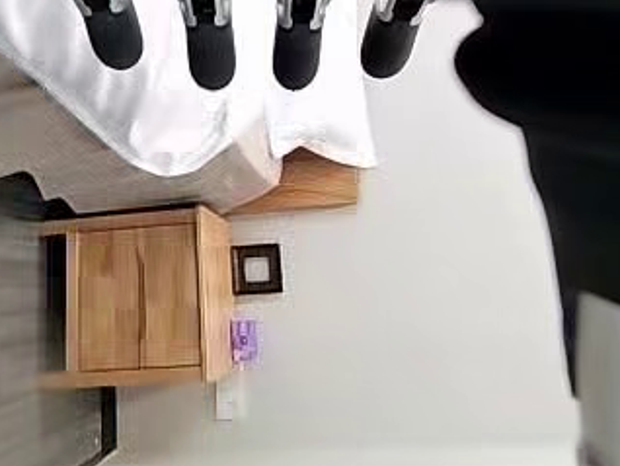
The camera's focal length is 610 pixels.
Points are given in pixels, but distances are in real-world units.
The estimated distance from pixel column 240, row 168 to pixel column 402, row 246 is 56 cm.
Looking through the camera, pixel column 240, row 168 is about 113 cm away.
The distance from the camera to pixel column 240, row 285 is 157 cm.
